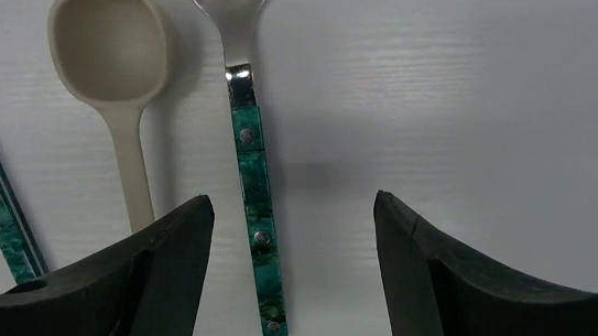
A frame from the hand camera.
Question: In the camera's view, which direction should the gripper travel to reach the cream spoon near (109, 44), left or right?
Answer: left

Question: In standard image coordinates, where y grows downward, which of the teal handle near (246, 155) or the cream spoon near (109, 44) has the smaller y value?
Answer: the cream spoon

Question: An arm moving in from the image's right side grabs the first object it reaches horizontally. Which is it, the teal handle near (246, 155) or the cream spoon near (109, 44)?
Answer: the teal handle

